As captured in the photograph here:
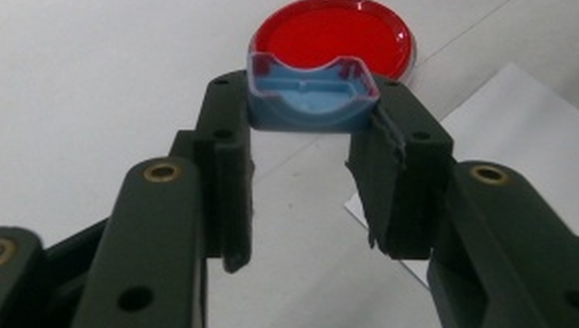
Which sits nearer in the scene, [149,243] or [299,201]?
[149,243]

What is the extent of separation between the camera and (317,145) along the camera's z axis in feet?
0.63

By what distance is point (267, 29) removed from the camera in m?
0.22

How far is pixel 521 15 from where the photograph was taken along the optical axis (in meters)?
0.23

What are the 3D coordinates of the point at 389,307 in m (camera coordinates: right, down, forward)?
(0.033, 0.048, 0.149)

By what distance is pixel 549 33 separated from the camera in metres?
0.22

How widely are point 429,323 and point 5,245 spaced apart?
0.418 feet

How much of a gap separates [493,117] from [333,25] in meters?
0.09

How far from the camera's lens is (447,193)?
0.08 m

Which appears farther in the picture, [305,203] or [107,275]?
[305,203]

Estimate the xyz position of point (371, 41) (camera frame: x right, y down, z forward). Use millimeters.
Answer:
(40, -60, 210)

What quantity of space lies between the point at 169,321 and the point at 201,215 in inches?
1.03

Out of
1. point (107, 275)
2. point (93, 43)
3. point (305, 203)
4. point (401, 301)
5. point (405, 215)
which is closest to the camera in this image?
point (107, 275)

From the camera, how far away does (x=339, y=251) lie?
16.2 cm

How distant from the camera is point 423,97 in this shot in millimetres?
203

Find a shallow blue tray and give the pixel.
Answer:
(309, 93)

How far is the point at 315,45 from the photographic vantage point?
0.21m

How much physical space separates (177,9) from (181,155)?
20.2 cm
